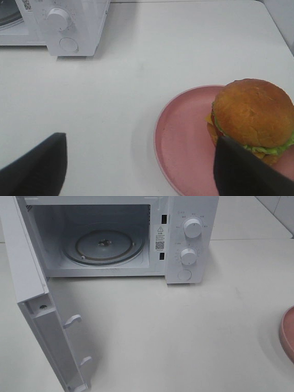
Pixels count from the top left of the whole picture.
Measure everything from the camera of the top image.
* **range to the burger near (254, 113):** 0.306 m
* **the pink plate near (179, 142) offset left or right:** right by 0.060 m
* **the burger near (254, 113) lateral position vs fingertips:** right by 0.134 m
